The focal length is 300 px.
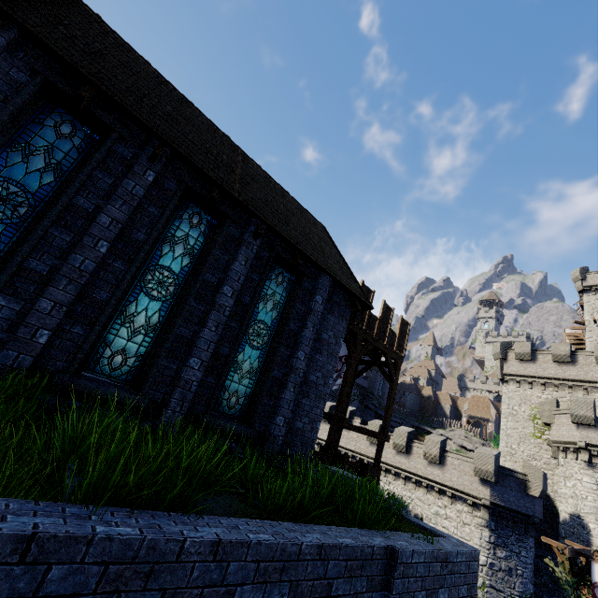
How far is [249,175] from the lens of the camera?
9.84 m

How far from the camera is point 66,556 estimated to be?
2.12 m

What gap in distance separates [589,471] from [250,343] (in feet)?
94.6

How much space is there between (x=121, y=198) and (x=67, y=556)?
6100 millimetres

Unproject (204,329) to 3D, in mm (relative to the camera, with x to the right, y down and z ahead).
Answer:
(-2295, 735, 7234)

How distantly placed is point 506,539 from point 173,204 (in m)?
29.8

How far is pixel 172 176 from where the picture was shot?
23.8 ft

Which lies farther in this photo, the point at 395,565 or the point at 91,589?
the point at 395,565

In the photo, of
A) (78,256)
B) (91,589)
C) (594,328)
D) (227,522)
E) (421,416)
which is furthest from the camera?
(421,416)

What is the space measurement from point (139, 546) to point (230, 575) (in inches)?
40.3

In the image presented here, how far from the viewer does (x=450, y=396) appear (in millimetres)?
73250

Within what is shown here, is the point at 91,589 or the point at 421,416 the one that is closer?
the point at 91,589

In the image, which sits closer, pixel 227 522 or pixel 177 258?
pixel 227 522

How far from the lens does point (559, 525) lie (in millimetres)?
23203

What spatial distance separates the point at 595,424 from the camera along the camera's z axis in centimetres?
2247

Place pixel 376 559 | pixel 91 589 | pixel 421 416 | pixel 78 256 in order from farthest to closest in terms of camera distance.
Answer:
pixel 421 416
pixel 78 256
pixel 376 559
pixel 91 589

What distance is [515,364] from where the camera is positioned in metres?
31.1

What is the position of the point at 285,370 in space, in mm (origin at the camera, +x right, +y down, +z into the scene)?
(-406, 2144, 8969)

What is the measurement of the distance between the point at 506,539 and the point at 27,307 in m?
30.4

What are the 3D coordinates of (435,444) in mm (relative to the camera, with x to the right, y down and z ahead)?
(11617, 12331, 25375)

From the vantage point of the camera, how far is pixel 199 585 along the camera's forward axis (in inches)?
106

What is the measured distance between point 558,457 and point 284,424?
95.0ft

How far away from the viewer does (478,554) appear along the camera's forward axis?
627 cm
